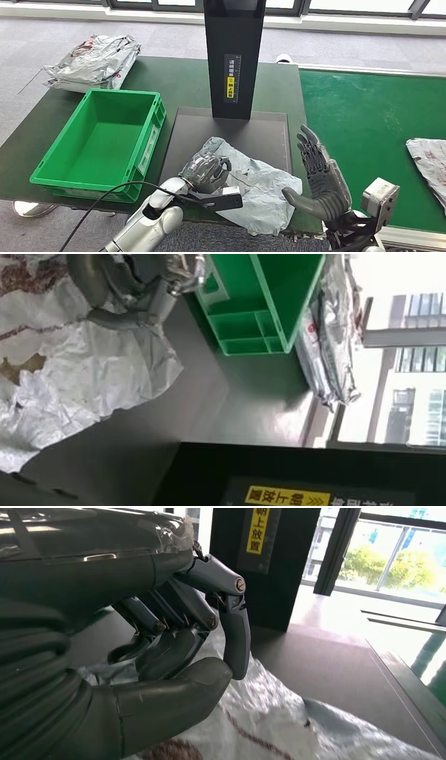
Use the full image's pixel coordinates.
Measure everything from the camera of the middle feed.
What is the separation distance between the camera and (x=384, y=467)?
1.492ft

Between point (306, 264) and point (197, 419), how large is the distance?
1.348 ft

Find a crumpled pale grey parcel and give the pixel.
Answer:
(51, 363)

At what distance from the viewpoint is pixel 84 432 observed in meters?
0.461

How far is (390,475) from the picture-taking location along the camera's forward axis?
44.5 centimetres

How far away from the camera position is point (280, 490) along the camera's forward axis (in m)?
0.487

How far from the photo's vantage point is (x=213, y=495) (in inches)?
20.36

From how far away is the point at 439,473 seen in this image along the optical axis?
0.426m

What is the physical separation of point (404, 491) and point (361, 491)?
42mm

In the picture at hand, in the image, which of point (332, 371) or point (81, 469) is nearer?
point (81, 469)

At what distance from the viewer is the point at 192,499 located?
52.4 centimetres

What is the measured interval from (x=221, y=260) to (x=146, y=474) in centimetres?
31.0

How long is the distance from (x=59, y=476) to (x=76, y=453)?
0.096 feet

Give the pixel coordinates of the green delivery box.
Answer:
[265, 255]

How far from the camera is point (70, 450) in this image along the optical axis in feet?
1.455

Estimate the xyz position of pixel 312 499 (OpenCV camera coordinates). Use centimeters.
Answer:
(9.2, 12.4, 46.2)

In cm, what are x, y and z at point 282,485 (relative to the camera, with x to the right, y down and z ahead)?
(6.5, 11.4, 49.0)
